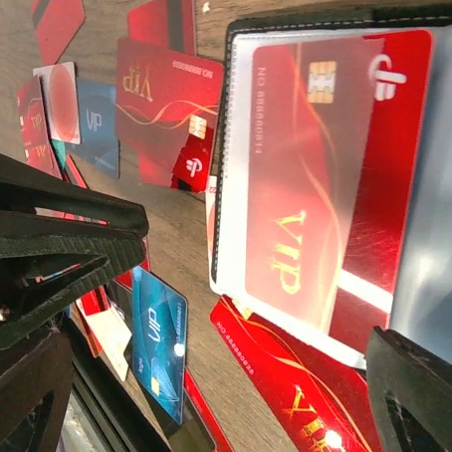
Input: if the hand moves 0.43 metres straight ahead, does it still fall short of the red card near 56,8
A. No
B. Yes
Output: A.
Input: how far do I still have to push forward to be even with the blue VIP card near 98,148
A. 0.169 metres
B. 0.251 metres
Output: A.
Input: Check whether the end effector's approach axis comes within 0.05 metres of the blue VIP card near 98,148.
A. No
B. Yes
Output: A.
Input: Where does the red card near 56,8 sit laterally compared with the fingertips?
A. 0.110 metres to the left
B. 0.110 metres to the right
Output: A.
